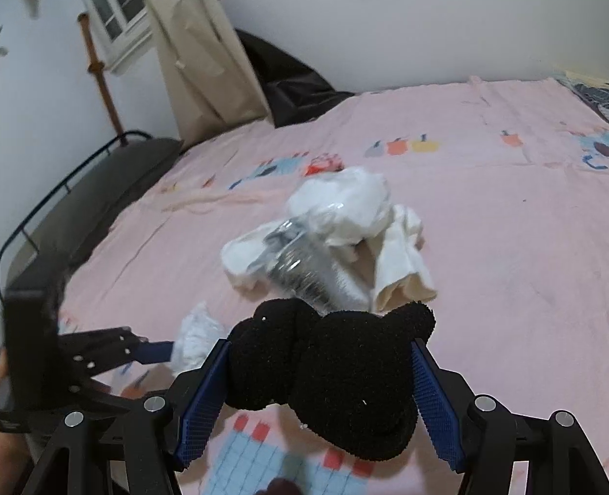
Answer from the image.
What's the range from the camera to the beige curtain at pixel column 195, row 41?

27.3 in

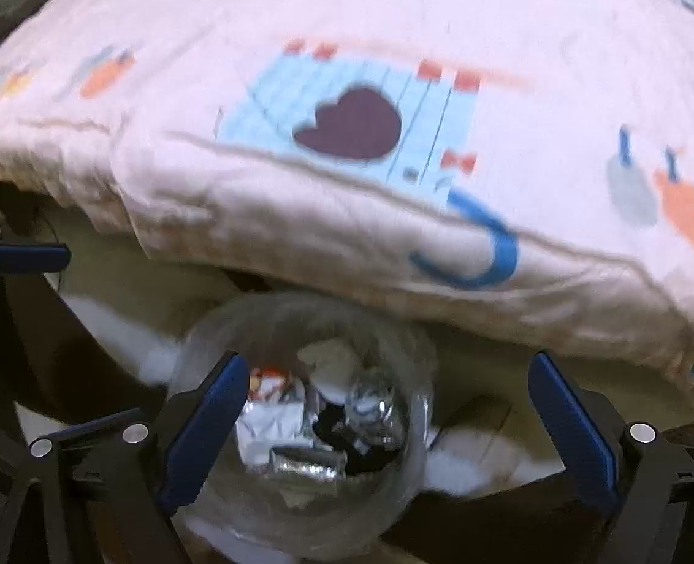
What's the range from the camera to the pink printed blanket at pixel column 361, row 140?

6.0 in

